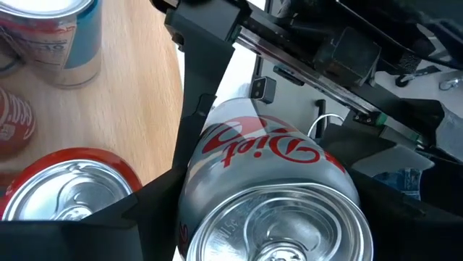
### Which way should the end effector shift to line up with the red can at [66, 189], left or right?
left

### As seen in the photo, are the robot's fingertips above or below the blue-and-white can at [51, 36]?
Below.

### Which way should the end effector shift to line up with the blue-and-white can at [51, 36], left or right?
left

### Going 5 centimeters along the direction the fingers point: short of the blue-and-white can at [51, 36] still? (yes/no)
No.

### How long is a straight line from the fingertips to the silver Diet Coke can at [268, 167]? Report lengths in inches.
1.7

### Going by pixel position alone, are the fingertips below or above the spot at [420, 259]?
Above.

